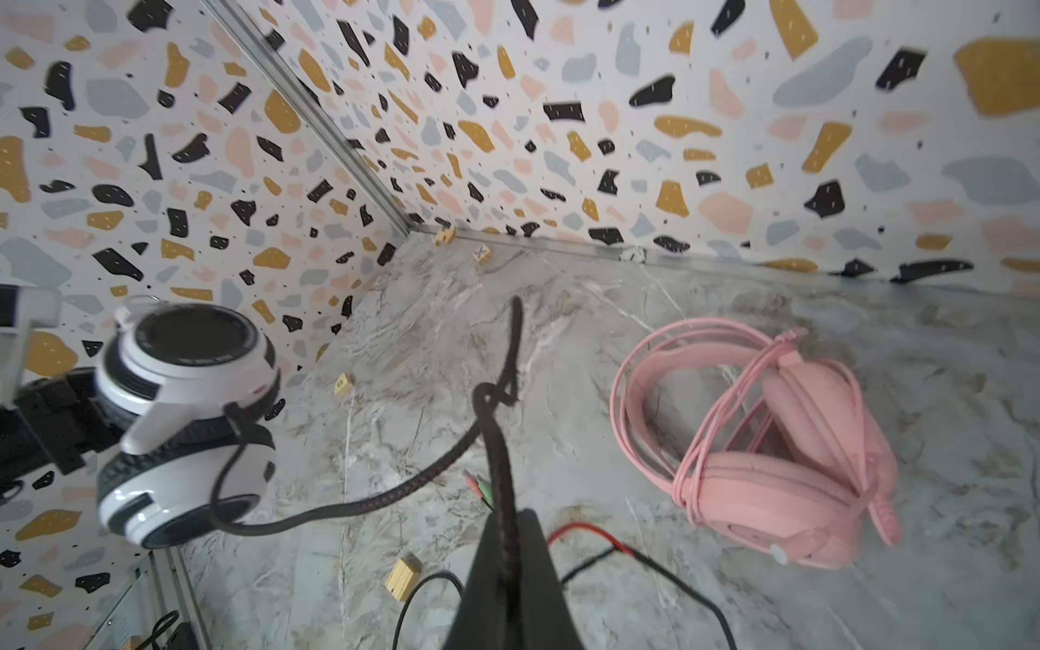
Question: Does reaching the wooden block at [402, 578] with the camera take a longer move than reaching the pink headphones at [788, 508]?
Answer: Yes.

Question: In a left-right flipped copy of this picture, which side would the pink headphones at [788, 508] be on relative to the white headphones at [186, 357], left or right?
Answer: Left.

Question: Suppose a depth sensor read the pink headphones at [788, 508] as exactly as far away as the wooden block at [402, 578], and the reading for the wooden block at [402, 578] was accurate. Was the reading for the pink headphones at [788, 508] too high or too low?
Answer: Too high.

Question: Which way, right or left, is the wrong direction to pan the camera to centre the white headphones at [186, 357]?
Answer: Right.

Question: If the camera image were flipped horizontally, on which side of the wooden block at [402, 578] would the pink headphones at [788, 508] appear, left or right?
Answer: Left.

